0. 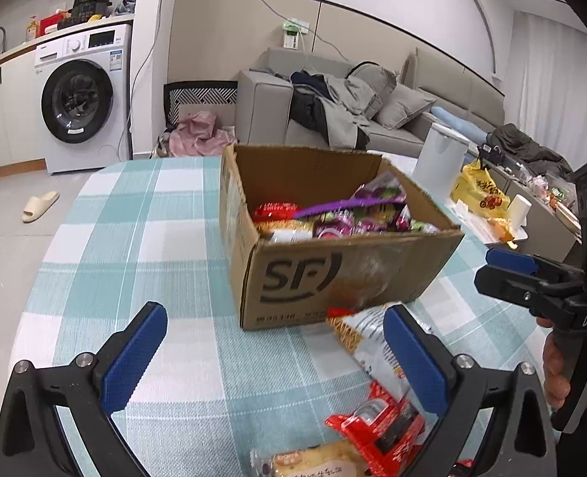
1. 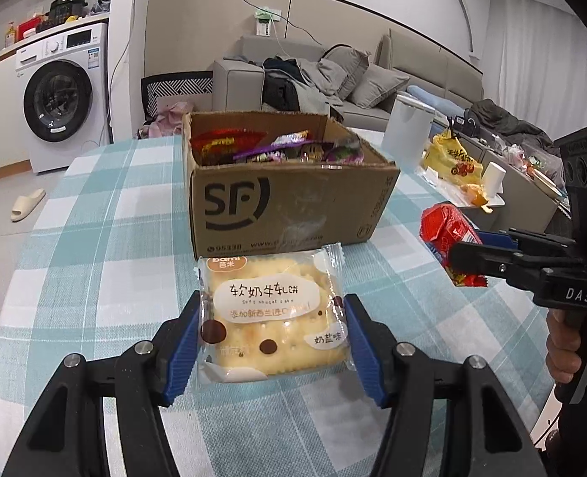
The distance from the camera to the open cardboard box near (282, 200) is 288 mm.
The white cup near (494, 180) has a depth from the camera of 1055 mm.
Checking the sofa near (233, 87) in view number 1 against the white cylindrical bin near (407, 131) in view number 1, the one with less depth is the white cylindrical bin.
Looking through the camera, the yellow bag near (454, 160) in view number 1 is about 1030 mm away.
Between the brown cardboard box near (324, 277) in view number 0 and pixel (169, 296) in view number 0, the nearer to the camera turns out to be the brown cardboard box near (324, 277) in view number 0.
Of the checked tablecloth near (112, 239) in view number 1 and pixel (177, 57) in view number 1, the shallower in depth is the checked tablecloth near (112, 239) in view number 1.
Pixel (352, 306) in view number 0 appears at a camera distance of 291 mm.
